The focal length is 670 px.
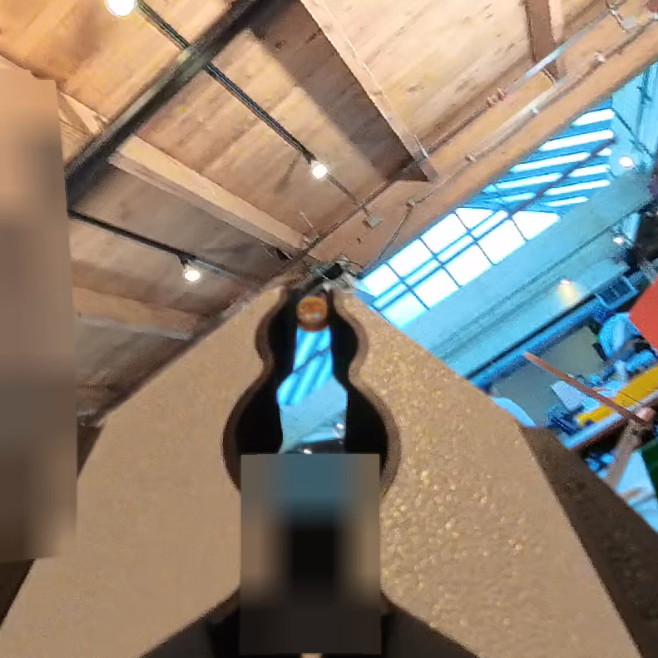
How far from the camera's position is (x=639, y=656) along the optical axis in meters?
0.064

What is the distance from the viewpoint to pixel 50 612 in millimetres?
67

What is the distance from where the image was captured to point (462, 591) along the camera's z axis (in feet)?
0.231

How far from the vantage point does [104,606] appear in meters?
0.068

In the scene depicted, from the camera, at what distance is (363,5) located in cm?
396.8

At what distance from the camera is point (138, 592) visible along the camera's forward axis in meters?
0.070

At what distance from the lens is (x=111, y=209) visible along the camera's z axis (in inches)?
168.42
